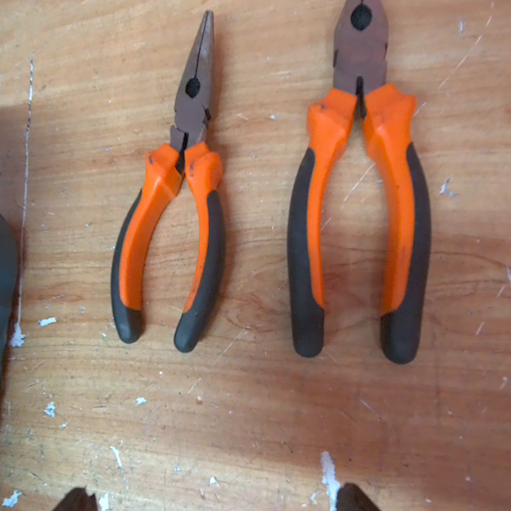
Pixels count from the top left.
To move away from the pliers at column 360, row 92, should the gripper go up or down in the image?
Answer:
Down.
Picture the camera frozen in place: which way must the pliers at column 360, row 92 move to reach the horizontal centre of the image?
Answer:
Left.
